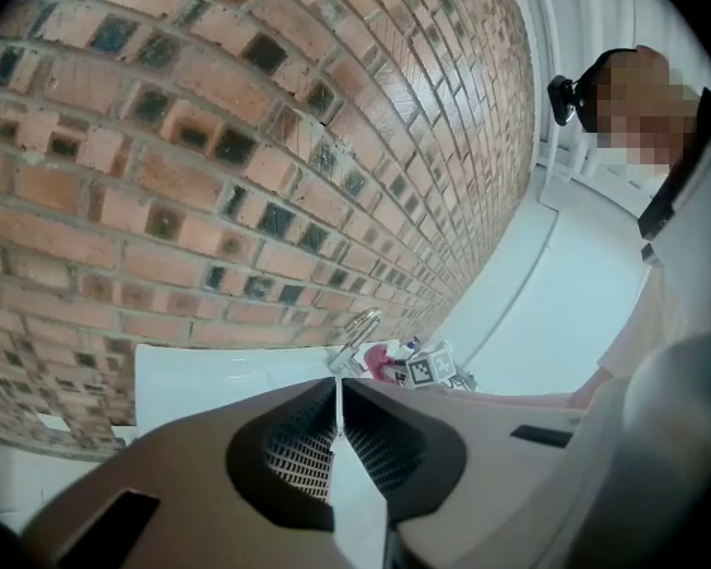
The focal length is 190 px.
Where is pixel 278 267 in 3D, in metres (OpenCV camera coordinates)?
(-0.134, -0.030, 0.317)

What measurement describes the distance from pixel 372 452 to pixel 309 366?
471mm

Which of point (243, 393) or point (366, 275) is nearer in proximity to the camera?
point (243, 393)

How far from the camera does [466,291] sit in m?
1.575

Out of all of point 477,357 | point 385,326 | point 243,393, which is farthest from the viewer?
point 477,357

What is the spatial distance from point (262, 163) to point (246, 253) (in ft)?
0.440

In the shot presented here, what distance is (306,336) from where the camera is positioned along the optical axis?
493mm

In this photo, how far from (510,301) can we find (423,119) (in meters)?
1.618

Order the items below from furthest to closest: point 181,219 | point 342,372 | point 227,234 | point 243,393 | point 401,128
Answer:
1. point 342,372
2. point 243,393
3. point 401,128
4. point 227,234
5. point 181,219

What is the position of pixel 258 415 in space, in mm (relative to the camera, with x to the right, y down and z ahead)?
(-37, 52, 61)

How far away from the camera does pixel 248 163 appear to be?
19.5cm

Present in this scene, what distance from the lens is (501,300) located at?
1399 mm

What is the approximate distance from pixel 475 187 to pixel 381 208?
0.496 meters

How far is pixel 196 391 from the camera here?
260mm

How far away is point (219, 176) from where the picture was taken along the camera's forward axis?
7.14 inches

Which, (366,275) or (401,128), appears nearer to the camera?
(401,128)

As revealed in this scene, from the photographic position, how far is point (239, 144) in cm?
17.4

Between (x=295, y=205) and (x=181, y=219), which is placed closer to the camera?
(x=181, y=219)

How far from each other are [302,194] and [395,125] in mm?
216

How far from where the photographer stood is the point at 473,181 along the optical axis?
1.901 ft

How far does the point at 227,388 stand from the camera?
31.0 centimetres

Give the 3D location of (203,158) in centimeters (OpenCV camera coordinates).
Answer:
(-17.5, -14.8, 15.7)

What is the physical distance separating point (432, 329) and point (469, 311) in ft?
1.246
